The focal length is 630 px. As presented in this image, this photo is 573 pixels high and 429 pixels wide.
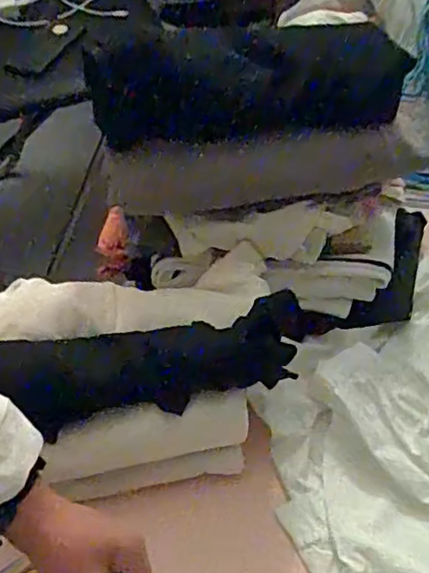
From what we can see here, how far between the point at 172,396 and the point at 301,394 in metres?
0.140

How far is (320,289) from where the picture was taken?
2.155 feet

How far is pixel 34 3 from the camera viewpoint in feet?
4.123

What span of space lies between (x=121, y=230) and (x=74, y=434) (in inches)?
8.88

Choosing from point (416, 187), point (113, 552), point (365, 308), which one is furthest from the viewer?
point (416, 187)

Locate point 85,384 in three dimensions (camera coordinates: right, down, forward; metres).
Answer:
(-0.114, 0.088, 0.552)

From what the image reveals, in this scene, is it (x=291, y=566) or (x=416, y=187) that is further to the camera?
(x=416, y=187)

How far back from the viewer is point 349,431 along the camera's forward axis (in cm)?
59.8

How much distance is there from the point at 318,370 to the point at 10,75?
835mm

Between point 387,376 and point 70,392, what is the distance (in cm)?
30.7

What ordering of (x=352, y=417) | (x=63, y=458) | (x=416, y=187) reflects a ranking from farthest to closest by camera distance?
(x=416, y=187) → (x=352, y=417) → (x=63, y=458)

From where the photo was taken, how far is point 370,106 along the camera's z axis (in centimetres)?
63.2

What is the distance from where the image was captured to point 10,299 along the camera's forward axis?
0.598m

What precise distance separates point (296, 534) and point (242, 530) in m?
0.050

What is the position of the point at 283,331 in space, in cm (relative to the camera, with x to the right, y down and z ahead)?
(6.1, 4.1, 55.3)

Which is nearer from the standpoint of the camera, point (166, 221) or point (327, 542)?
point (327, 542)

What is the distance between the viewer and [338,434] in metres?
0.601

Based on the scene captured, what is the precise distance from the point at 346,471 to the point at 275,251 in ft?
0.751

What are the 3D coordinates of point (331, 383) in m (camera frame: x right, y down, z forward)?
(0.116, 0.097, 0.614)

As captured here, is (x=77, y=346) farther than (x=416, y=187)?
No

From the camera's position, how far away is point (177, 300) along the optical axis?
59.0cm

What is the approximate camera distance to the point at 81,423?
54.8cm

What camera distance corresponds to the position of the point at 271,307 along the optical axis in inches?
21.99
